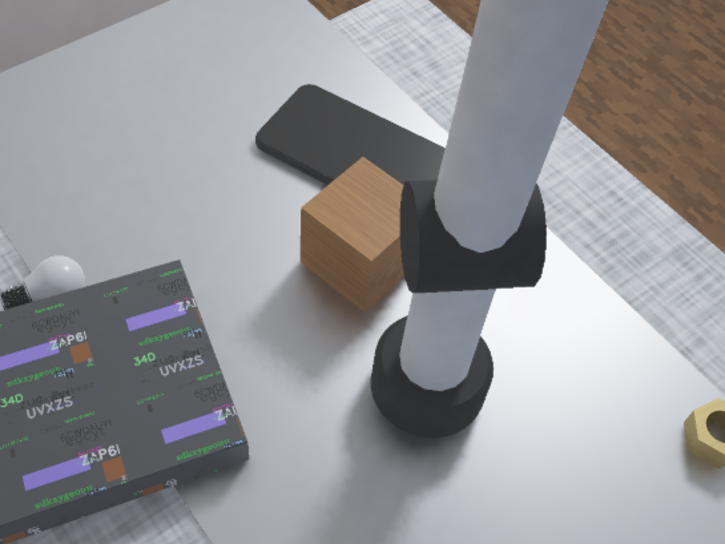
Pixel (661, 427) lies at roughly 559 millimetres from the camera.
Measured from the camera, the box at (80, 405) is 512 millimetres away.
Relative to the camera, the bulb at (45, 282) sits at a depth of 553 millimetres.
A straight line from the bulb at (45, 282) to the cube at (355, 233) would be 188 millimetres long.
